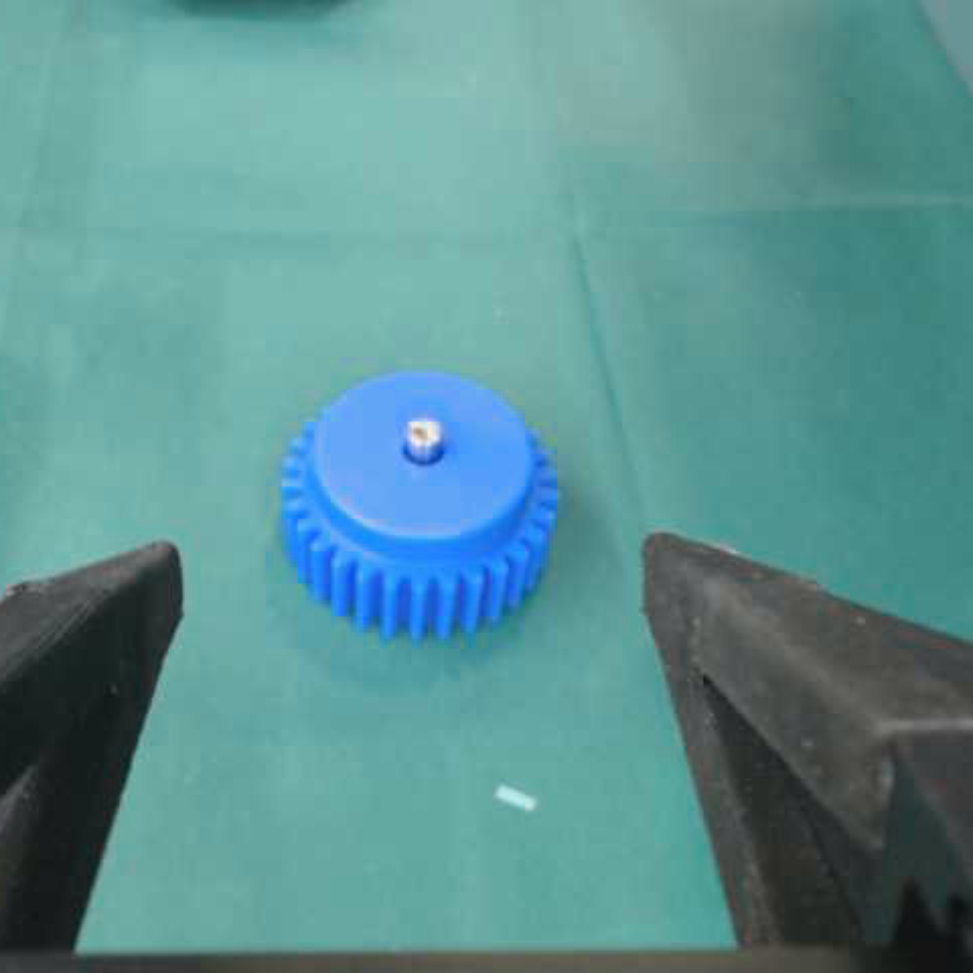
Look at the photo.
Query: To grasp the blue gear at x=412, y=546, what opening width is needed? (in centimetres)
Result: 8.9 centimetres
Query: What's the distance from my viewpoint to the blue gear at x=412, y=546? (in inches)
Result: 15.8 inches
